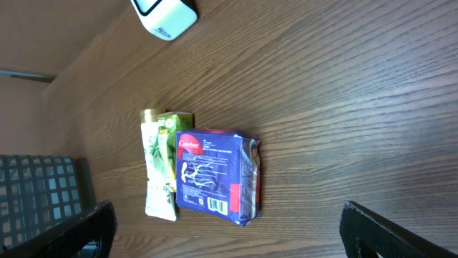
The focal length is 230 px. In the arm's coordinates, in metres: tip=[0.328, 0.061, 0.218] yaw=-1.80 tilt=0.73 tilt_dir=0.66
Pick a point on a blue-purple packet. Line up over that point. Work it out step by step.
Blue-purple packet: pixel (217, 153)
Where the gripper would land: (334, 157)
Offset right in the image ≈ -0.136 m
Offset up in the image ≈ 0.002 m
Image right, in the arm's axes = (cos(yaw), sin(yaw)) = (cos(-1.80), sin(-1.80)) = (-0.227, -0.974)
Image up, in the arm's axes = (-sin(yaw), cos(yaw)) = (0.974, -0.227)
Move = offset right · image right + offset up · image up = -0.136 · (-0.227, -0.974) + 0.002 · (0.974, -0.227) = (0.033, 0.132) m
Goal = tip + move = (0.328, 0.061) + (0.033, 0.132) = (0.361, 0.193) m
Distance to move = √(0.033² + 0.132²) = 0.136 m
Lined up to begin with (within 0.02 m)? 0.136 ≥ 0.02, so no
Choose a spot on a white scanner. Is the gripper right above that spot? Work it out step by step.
White scanner: pixel (167, 16)
Where the gripper would land: (334, 157)
Offset right in the image ≈ -0.251 m
Offset up in the image ≈ 0.224 m
Image right, in the arm's axes = (cos(yaw), sin(yaw)) = (cos(-1.80), sin(-1.80)) = (-0.227, -0.974)
Image up, in the arm's axes = (-sin(yaw), cos(yaw)) = (0.974, -0.227)
Move = offset right · image right + offset up · image up = -0.251 · (-0.227, -0.974) + 0.224 · (0.974, -0.227) = (0.275, 0.194) m
Goal = tip + move = (0.328, 0.061) + (0.275, 0.194) = (0.603, 0.255) m
Distance to move = √(0.275² + 0.194²) = 0.337 m
Lined up (within 0.02 m)? 0.337 ≥ 0.02, so no
